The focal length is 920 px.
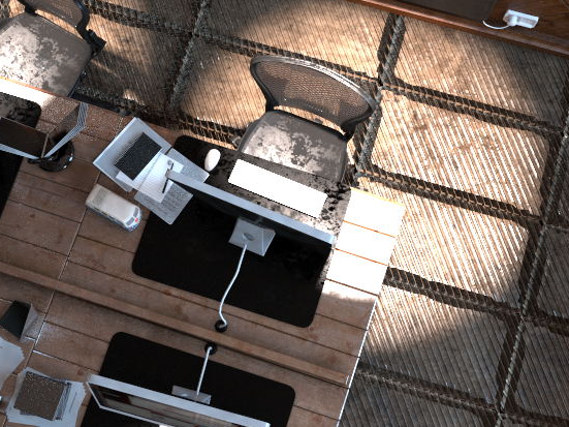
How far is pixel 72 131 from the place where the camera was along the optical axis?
3838mm

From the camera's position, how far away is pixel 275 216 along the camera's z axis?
3570mm

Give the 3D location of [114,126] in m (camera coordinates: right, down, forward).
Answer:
(-0.79, -0.40, 4.23)

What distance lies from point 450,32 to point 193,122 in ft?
5.00

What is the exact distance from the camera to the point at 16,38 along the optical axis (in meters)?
4.62

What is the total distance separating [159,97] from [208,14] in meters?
0.56

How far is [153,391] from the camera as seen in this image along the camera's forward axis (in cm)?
340

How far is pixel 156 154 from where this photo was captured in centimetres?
418

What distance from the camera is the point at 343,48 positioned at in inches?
202

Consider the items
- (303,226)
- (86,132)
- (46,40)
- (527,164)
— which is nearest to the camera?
(303,226)

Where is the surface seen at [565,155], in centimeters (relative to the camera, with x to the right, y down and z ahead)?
(152, -31, 502)

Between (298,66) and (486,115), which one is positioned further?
(486,115)

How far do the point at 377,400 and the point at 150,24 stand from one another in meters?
2.42

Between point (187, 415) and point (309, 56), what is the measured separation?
2382mm

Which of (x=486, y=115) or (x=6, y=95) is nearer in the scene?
(x=6, y=95)

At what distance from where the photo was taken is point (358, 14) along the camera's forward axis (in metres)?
5.19

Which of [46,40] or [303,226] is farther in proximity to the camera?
[46,40]

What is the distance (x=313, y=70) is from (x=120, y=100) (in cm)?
146

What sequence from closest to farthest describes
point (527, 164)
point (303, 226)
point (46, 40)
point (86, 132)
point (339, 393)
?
1. point (303, 226)
2. point (339, 393)
3. point (86, 132)
4. point (46, 40)
5. point (527, 164)

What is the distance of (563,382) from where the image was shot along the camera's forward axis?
4725 mm

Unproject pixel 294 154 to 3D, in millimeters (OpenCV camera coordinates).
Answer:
(50, -288, 4511)

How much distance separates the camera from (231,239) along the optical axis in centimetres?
403

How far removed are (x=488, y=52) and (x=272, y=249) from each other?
1.91 metres
